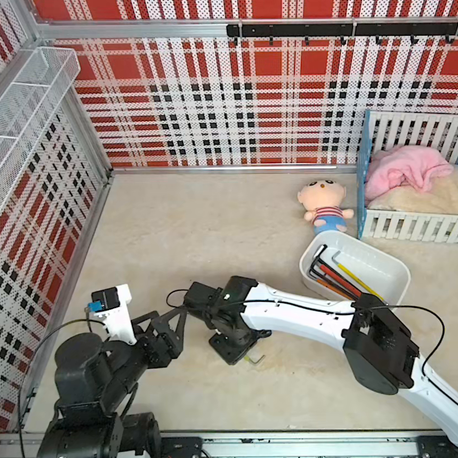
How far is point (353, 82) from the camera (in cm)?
106.6
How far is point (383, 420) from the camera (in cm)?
80.0
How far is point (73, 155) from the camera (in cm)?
112.1
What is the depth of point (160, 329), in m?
0.614
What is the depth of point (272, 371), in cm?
86.0
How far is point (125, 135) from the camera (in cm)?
120.1
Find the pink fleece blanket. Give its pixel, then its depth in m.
(391, 165), 1.008 m
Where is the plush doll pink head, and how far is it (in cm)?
(323, 199), 106.1 cm
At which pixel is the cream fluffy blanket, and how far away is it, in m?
(451, 195), 1.059 m
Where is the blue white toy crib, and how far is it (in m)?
(419, 175), 1.015 m
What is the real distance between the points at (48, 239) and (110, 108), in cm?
38.7
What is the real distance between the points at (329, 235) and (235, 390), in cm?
41.6
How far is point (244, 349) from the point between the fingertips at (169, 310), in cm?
18.3
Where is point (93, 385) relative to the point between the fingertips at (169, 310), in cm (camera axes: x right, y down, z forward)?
-4.1, 4.3, -19.8
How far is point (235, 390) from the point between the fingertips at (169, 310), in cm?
25.6
